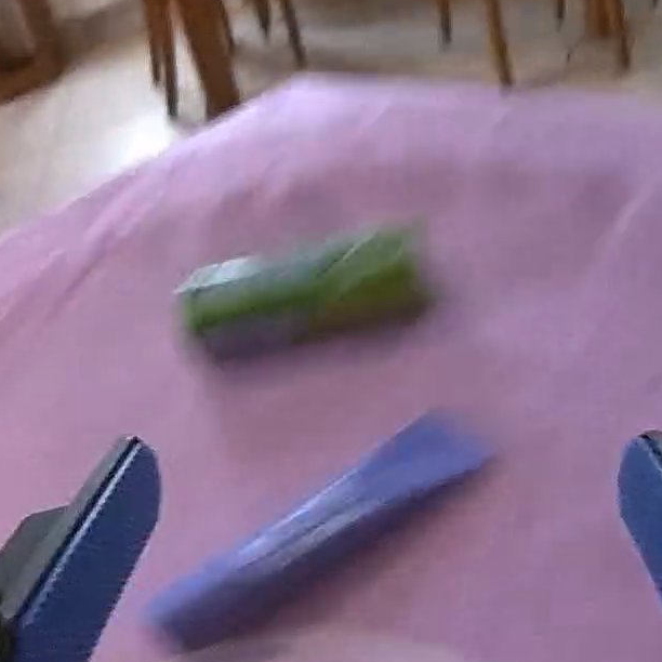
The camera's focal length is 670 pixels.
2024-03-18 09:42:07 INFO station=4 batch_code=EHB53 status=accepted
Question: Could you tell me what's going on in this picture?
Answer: A blurry view from a gripper shows a green packet-like object and a blue-purple object lying on a pink cloth, with wooden furniture legs in the background.

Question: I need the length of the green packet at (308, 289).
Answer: approximately 3.3 in

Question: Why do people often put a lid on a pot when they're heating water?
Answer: A lid keeps the heat in, so the water boils faster.

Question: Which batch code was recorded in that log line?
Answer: The batch code recorded was EHB53.

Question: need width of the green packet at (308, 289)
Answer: approximately 1.2 in

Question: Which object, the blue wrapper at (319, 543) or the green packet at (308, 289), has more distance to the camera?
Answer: the green packet

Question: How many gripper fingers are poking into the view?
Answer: Two

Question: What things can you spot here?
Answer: Green packet-like object, blue-purple object, pink cloth, gripper fingers, wooden legs

